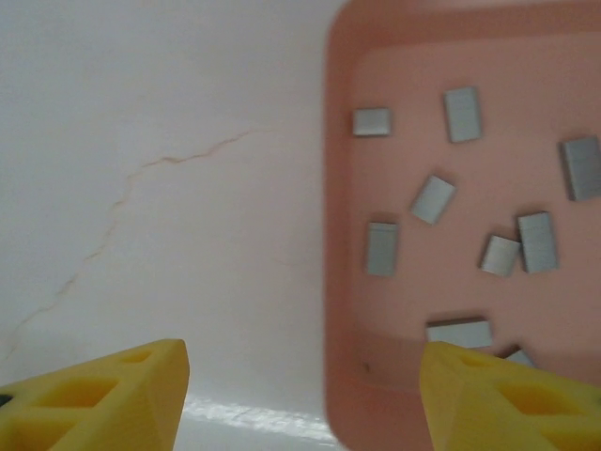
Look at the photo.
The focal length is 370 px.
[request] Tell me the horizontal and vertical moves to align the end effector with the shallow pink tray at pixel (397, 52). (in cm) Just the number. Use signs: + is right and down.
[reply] [4.2, -6.8]
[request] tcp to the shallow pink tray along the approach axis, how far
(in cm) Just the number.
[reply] 11.5
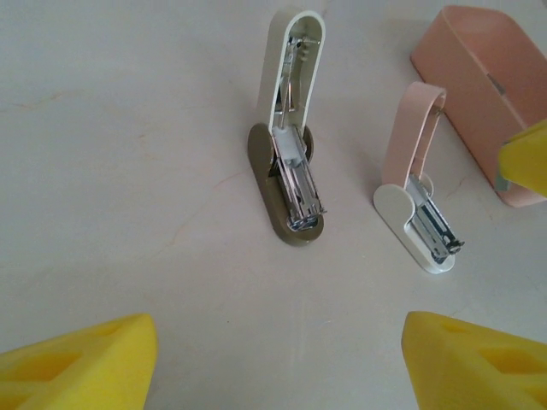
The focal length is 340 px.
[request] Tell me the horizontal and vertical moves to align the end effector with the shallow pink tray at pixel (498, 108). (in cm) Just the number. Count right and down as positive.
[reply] [16.5, -2.9]
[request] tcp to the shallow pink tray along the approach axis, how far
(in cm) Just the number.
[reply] 18.6
